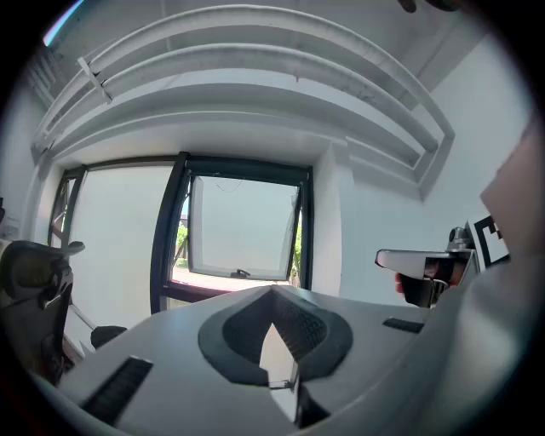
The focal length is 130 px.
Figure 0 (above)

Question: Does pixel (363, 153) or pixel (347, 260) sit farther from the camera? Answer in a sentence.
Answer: Of pixel (363, 153) and pixel (347, 260), the one farther from the camera is pixel (363, 153).

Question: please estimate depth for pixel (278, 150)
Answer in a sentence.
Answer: The picture puts pixel (278, 150) at a depth of 76.2 cm.

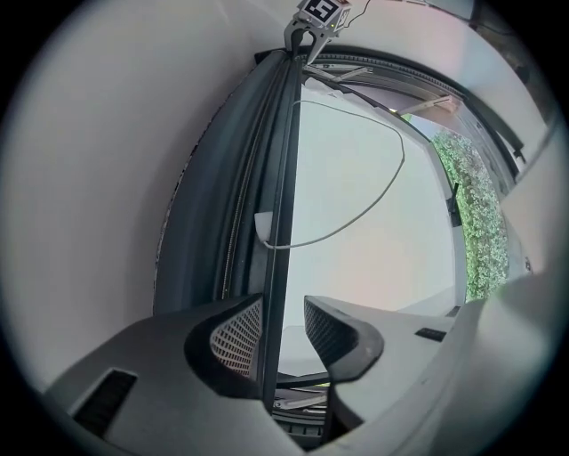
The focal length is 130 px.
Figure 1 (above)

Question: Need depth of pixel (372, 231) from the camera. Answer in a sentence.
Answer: The z-distance from the camera to pixel (372, 231) is 25.5 cm.

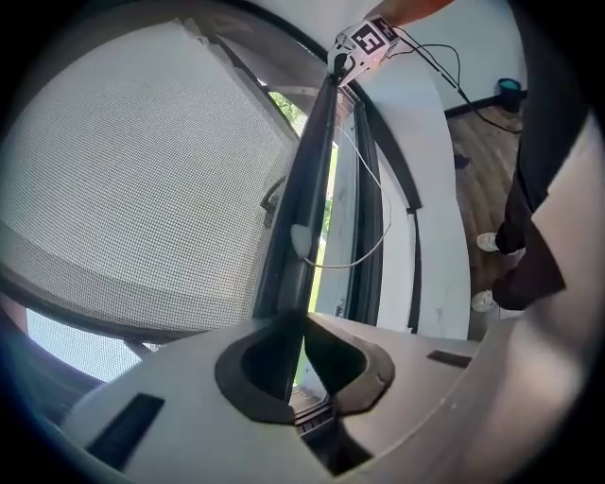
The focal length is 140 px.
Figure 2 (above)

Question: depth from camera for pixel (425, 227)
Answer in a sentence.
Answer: Seen from the camera, pixel (425, 227) lies at a depth of 80.9 cm.

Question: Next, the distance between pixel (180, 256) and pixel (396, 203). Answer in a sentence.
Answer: A straight line from pixel (180, 256) to pixel (396, 203) would be 99.4 cm long.

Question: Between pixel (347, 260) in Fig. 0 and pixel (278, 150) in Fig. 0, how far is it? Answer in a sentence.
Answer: The real-world distance between pixel (278, 150) in Fig. 0 and pixel (347, 260) in Fig. 0 is approximately 72.5 cm.

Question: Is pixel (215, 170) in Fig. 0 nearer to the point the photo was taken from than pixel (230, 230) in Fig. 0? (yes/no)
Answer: Yes

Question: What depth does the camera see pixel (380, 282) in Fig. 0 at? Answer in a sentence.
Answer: Pixel (380, 282) in Fig. 0 sits 51.2 cm from the camera.

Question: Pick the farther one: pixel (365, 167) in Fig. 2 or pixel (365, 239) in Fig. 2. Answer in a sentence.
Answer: Between pixel (365, 239) in Fig. 2 and pixel (365, 167) in Fig. 2, the one that lies farther from the camera is pixel (365, 167) in Fig. 2.

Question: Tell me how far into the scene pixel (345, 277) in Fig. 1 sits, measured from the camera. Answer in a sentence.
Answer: The camera's distance to pixel (345, 277) in Fig. 1 comes out to 22.3 cm.

